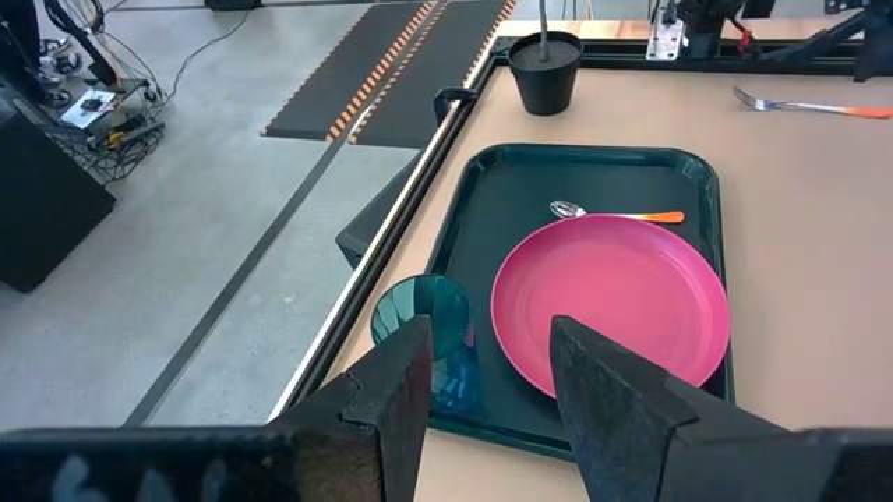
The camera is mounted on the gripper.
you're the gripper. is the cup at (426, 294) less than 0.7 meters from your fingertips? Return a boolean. True
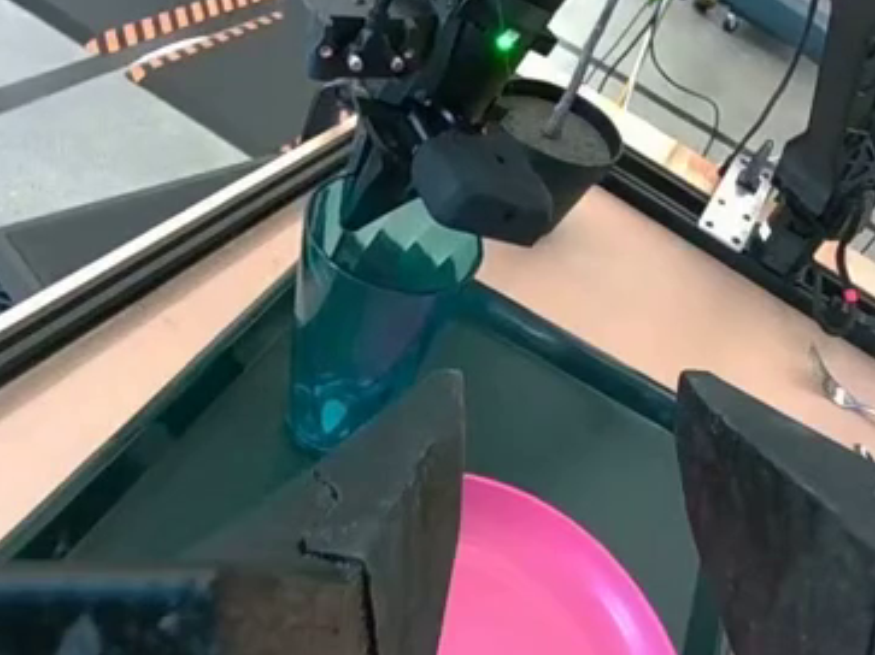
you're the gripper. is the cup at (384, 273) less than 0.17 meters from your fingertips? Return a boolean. False
